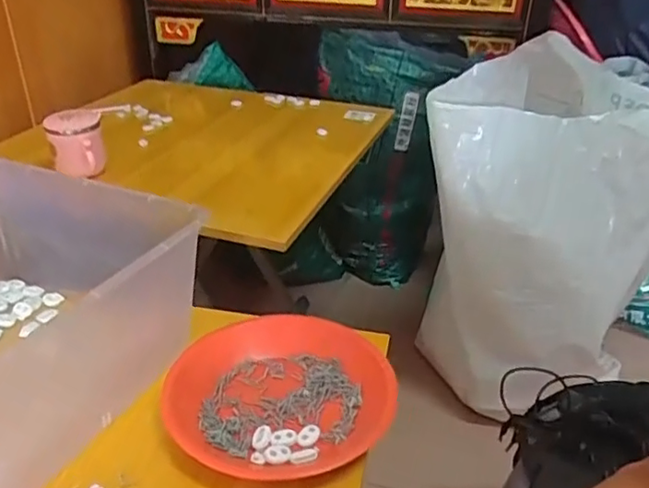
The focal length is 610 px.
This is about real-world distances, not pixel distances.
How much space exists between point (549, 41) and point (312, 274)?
75.4 cm

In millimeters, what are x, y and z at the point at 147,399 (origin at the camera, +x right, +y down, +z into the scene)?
(-151, 132, 514)

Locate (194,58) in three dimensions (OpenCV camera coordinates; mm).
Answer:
(-290, -411, 1363)

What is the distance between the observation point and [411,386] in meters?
1.20

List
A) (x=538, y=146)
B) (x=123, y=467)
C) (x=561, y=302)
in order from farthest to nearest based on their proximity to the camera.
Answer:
(x=561, y=302) > (x=538, y=146) > (x=123, y=467)

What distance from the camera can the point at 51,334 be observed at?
53.8 cm

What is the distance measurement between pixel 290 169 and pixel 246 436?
0.97m

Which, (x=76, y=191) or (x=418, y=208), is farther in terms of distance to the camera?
(x=418, y=208)

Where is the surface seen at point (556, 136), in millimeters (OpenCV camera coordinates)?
(335, -155, 881)

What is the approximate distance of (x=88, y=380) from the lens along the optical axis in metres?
0.57

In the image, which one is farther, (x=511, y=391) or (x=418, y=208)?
(x=418, y=208)

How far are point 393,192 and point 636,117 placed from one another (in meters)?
0.59

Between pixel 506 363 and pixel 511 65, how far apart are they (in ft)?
1.60

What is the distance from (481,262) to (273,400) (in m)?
0.54

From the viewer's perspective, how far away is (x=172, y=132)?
149.2 centimetres

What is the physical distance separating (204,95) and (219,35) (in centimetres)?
13.4

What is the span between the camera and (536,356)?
1.02 metres

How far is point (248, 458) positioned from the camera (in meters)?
0.48

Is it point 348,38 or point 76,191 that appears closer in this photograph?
point 76,191

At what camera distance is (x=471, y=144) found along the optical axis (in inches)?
35.00

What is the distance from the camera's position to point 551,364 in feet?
3.30

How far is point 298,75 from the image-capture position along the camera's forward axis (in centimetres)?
140.6

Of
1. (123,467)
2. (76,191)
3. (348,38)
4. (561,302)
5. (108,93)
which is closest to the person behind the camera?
(123,467)
